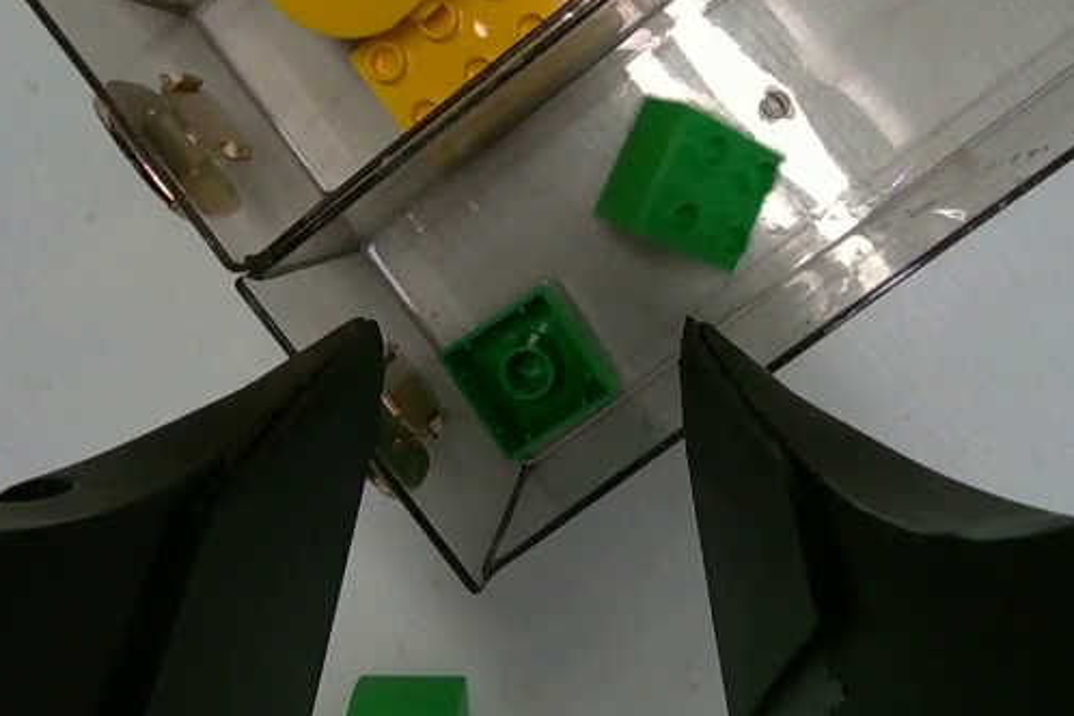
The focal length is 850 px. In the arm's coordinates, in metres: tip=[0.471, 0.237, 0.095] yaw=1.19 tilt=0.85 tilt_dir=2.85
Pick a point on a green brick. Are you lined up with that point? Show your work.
Green brick: at (400, 714)
Going straight down, the gripper lands at: (562, 308)
Error right in the picture: about -0.045 m
Error up in the picture: about -0.116 m
Picture right, in the arm's axes = (cos(yaw), sin(yaw)) = (cos(1.19), sin(1.19)) = (0.372, 0.928)
Picture up, in the arm's axes = (-sin(yaw), cos(yaw)) = (-0.928, 0.372)
Move = error right * picture right + error up * picture up = -0.045 * (0.372, 0.928) + (-0.116) * (-0.928, 0.372) = (0.091, -0.085) m
Target = tip + move = (0.471, 0.237) + (0.091, -0.085) = (0.562, 0.152) m
Distance to move = sqrt(0.091^2 + (-0.085)^2) = 0.125 m
Lined up (within 0.02 m)? 0.125 >= 0.02, so no
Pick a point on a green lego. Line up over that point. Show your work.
Green lego: at (686, 190)
Going straight down, the gripper lands at: (562, 308)
Error right in the picture: about 0.029 m
Error up in the picture: about 0.028 m
Picture right, in the arm's axes = (cos(yaw), sin(yaw)) = (cos(1.19), sin(1.19)) = (0.372, 0.928)
Picture up, in the arm's axes = (-sin(yaw), cos(yaw)) = (-0.928, 0.372)
Move = error right * picture right + error up * picture up = 0.029 * (0.372, 0.928) + 0.028 * (-0.928, 0.372) = (-0.015, 0.037) m
Target = tip + move = (0.471, 0.237) + (-0.015, 0.037) = (0.456, 0.274) m
Distance to move = sqrt((-0.015)^2 + 0.037^2) = 0.040 m
Lined up already (within 0.02 m)? 0.040 >= 0.02, so no
